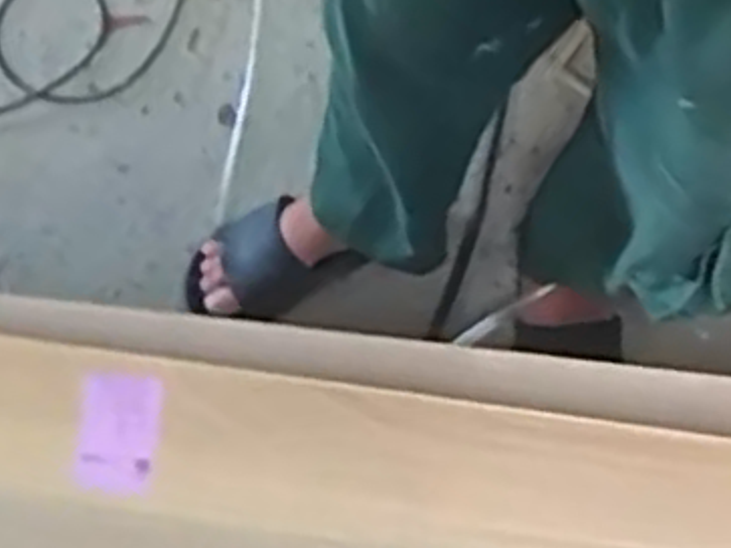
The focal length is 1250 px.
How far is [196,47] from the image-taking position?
56.87 inches

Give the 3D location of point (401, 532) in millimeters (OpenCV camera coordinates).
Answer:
(19, 131, 625)

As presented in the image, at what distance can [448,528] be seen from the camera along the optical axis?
62.4 centimetres

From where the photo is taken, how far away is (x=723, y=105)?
0.561 meters

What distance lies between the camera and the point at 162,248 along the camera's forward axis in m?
1.369

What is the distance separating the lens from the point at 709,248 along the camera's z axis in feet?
2.327

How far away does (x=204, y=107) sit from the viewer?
142.2cm

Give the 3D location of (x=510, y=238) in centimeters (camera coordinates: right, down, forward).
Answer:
(15.9, -3.8, 136.4)

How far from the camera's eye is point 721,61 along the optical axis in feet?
1.732

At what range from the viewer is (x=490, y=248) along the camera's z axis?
135.4cm

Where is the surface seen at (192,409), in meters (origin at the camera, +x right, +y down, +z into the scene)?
(-0.089, 0.071, 0.648)

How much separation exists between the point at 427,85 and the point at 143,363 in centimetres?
30.2

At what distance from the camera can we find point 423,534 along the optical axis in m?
0.623
